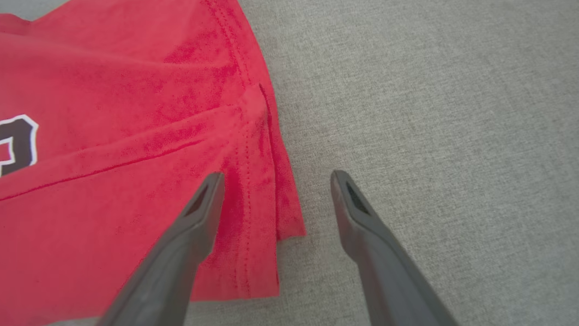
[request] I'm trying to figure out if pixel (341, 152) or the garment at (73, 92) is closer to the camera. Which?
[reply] Pixel (341, 152)
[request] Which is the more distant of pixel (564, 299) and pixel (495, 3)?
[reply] Pixel (495, 3)
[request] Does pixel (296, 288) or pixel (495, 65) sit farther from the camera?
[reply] Pixel (495, 65)
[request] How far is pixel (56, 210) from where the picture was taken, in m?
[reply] 0.144 meters
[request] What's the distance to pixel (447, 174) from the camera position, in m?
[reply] 0.141 meters
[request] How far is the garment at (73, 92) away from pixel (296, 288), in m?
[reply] 0.189 meters
